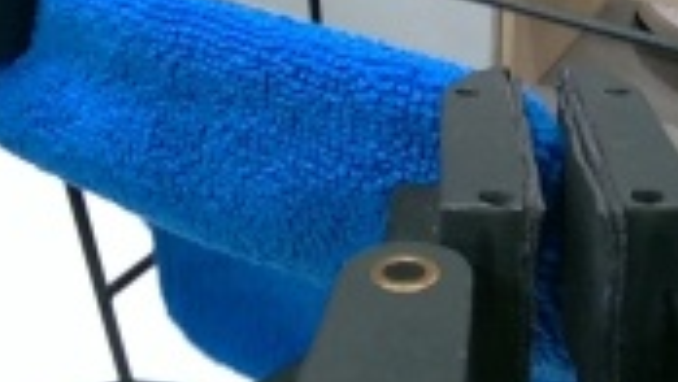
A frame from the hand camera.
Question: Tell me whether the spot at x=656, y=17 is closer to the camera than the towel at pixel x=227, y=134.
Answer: no

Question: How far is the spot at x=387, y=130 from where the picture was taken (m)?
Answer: 0.117 m

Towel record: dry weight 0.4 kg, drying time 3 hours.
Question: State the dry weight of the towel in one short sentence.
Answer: The towel's dry weight is 0.4 kg.

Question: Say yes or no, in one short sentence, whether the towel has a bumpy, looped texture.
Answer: Yes, the towel's surface is bumpy and looped.

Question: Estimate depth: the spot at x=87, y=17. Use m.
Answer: 0.173 m

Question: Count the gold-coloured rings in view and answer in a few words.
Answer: Just one ring.

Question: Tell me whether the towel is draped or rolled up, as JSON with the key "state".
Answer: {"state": "draped"}

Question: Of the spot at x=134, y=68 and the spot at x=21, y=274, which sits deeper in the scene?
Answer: the spot at x=21, y=274

